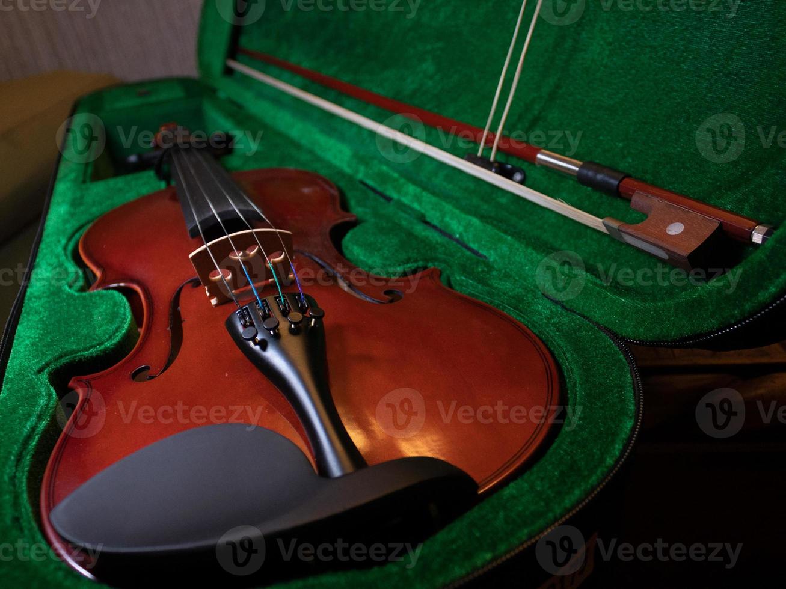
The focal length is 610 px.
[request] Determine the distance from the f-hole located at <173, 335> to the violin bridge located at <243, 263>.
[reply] 4.1 cm
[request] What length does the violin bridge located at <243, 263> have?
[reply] 4.2 cm
